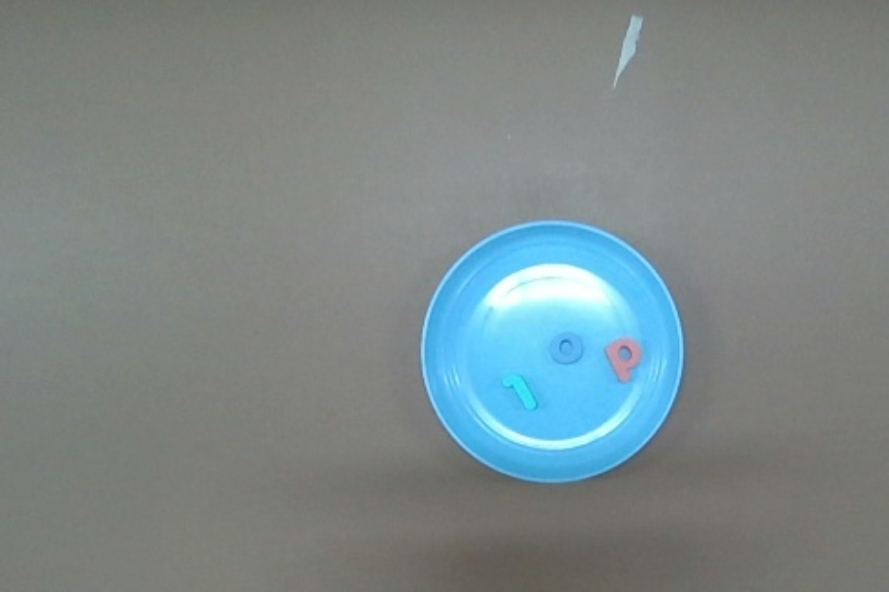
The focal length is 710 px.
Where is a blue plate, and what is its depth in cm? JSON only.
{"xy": [505, 314], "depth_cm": 54.9}
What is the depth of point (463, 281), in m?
0.538
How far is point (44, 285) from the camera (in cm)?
55.9
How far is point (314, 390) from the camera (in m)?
0.562
